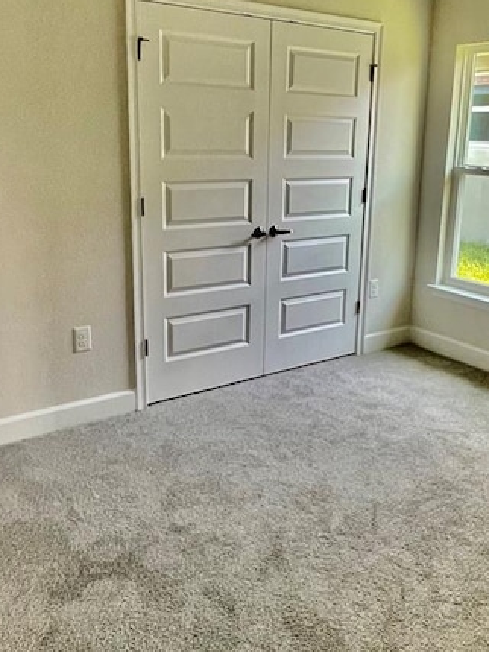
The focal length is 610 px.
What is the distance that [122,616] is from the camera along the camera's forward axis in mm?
1941

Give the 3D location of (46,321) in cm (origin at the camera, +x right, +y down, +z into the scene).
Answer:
(-92, -3, 290)

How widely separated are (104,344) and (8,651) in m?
1.51

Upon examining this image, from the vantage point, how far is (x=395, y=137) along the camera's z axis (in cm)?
380

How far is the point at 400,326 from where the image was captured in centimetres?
427

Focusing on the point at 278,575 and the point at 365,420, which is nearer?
the point at 278,575

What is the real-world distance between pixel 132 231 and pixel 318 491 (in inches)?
58.2

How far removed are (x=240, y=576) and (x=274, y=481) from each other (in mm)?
594

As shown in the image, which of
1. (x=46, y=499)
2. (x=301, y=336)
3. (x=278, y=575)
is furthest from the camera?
(x=301, y=336)

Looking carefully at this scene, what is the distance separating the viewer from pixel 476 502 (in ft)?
8.22

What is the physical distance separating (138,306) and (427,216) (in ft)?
6.84

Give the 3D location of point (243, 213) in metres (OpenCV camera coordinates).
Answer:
(0.00, -0.62, 3.30)

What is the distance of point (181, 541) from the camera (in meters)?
2.27

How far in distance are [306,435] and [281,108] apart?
68.1 inches

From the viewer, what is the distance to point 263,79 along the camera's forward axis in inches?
123

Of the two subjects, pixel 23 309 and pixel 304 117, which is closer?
pixel 23 309

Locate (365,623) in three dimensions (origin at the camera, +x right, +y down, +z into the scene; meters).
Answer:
(0.37, 0.89, 1.90)

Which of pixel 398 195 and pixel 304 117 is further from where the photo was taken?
pixel 398 195

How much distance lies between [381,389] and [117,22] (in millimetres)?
2364

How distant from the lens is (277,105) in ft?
10.6

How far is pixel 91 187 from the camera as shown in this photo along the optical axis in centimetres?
283

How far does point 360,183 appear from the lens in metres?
3.71

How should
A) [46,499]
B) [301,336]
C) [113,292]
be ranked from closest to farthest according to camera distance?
[46,499] < [113,292] < [301,336]
